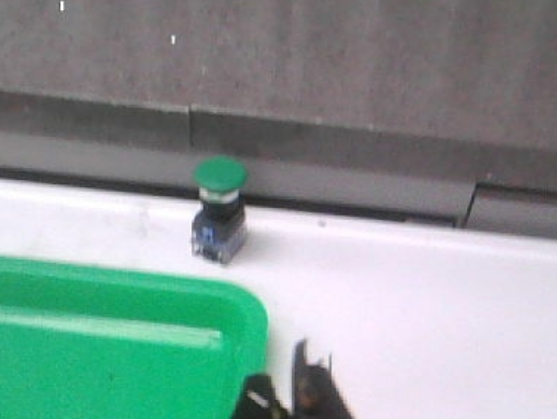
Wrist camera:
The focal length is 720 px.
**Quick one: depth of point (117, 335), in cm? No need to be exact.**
approx. 48 centimeters

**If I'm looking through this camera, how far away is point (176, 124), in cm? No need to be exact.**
approx. 55 centimeters

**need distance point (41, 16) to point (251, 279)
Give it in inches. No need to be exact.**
approx. 12 inches

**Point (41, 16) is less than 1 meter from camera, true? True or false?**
true

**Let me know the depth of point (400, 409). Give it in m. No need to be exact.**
approx. 0.46 meters

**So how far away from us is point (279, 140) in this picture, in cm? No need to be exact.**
approx. 55 centimeters

